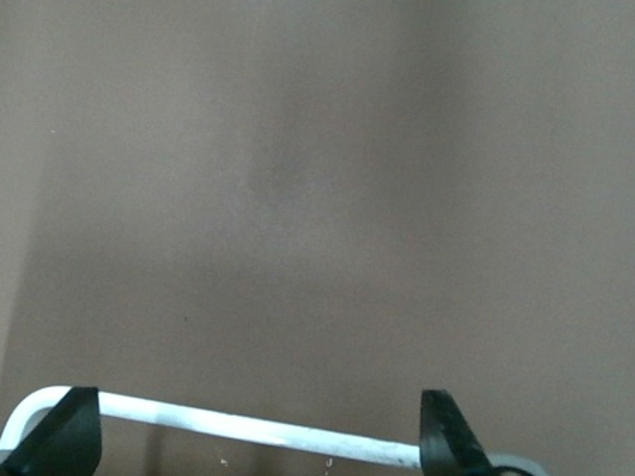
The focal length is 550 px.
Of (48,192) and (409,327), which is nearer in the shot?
(409,327)

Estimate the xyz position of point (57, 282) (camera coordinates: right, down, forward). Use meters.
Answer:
(-0.148, 0.025, 0.305)

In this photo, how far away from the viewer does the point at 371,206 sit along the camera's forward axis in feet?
0.98

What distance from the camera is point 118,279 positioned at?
0.995 feet

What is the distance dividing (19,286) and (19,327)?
2.3 centimetres

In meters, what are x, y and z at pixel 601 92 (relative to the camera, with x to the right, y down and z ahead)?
(0.156, -0.080, 0.301)

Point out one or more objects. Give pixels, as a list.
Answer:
- white handle (262, 430)

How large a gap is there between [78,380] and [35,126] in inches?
5.99

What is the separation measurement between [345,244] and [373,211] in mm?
23

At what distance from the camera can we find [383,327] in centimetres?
29.2

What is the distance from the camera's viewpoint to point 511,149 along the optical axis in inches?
11.79

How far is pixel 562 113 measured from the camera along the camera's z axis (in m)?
0.30

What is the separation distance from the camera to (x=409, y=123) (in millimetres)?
305

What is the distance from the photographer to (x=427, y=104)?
12.02 inches

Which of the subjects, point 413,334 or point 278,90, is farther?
point 278,90

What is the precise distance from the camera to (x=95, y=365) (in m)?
0.30

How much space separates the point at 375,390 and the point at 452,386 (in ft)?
0.13
